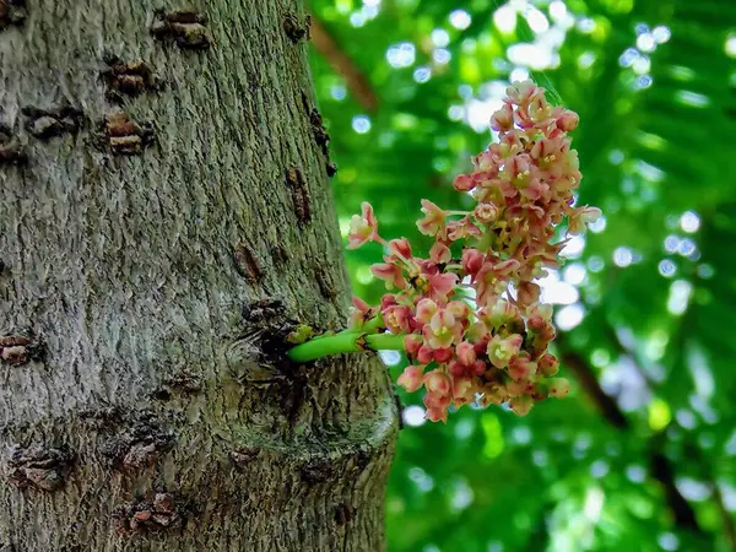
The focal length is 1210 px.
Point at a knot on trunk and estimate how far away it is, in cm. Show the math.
Position in the image: (139, 444)
Opposite edges: (108, 458), (171, 432)
Size in the image = √((171 - 108)² + (458 - 432)²) = 68 px
Actual size ≈ 1.2 cm
Depth = focal length × actual size / size in the image = 1210 × 1.2 / 68 = 21.4 cm
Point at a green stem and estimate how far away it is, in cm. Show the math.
Position in the image: (345, 345)
Opposite edges: (288, 352), (402, 337)
Size in the image = √((402 - 288)² + (352 - 337)²) = 115 px
Actual size ≈ 1.9 cm
Depth = focal length × actual size / size in the image = 1210 × 1.9 / 115 = 20.0 cm
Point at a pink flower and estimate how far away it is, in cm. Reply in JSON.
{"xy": [362, 227], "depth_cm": 21.5}
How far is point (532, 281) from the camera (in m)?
0.208
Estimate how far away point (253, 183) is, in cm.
22.2
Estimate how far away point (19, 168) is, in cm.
21.4
